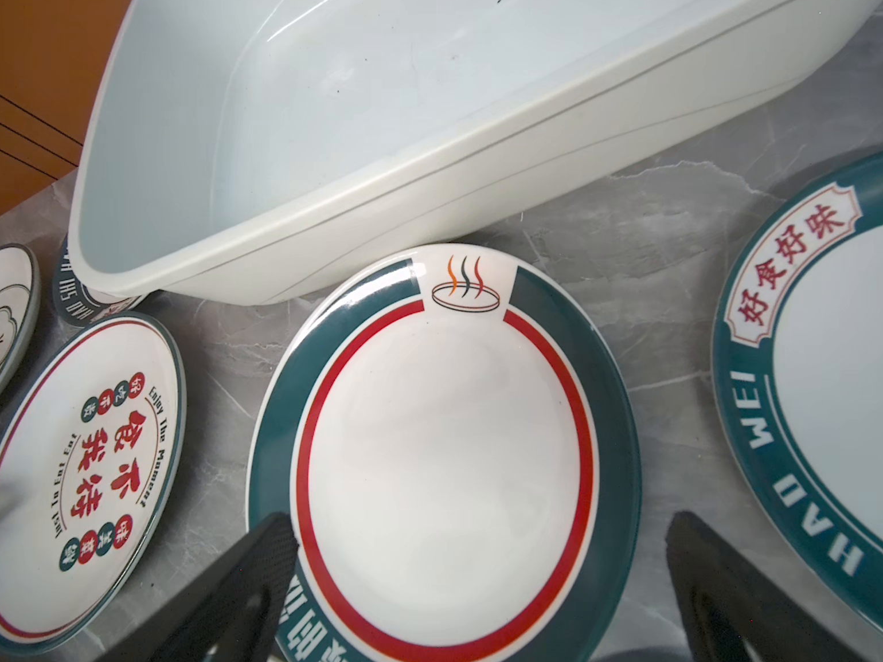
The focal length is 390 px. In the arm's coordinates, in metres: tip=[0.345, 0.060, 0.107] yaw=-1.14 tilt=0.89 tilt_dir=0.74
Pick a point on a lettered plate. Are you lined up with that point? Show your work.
Lettered plate: at (84, 466)
Spot straight below the gripper: (543, 503)
Error right in the picture ≈ -0.349 m
Error up in the picture ≈ 0.017 m
Picture right, in the arm's axes = (cos(yaw), sin(yaw)) = (cos(-1.14), sin(-1.14)) = (0.418, -0.909)
Picture up, in the arm's axes = (-sin(yaw), cos(yaw)) = (0.909, 0.418)
Move = error right × picture right + error up × picture up = -0.349 × (0.418, -0.909) + 0.017 × (0.909, 0.418) = (-0.130, 0.324) m
Target = tip + move = (0.345, 0.060) + (-0.130, 0.324) = (0.215, 0.384) m
Distance to move = √((-0.130)² + 0.324²) = 0.349 m
Lined up (within 0.02 m)? 0.349 ≥ 0.02, so no
